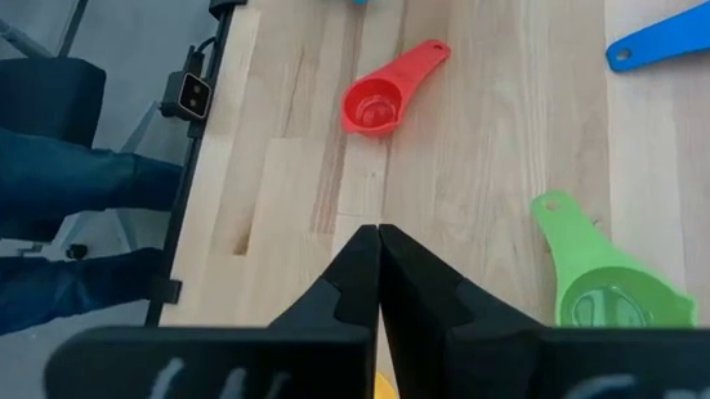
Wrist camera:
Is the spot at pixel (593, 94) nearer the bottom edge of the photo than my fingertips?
No.

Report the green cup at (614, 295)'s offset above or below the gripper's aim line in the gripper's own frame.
You'd move 5.3 inches down.

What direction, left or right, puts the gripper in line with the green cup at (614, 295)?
Should be right.

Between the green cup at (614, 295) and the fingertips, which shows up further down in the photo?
The green cup at (614, 295) is further down in the photo.

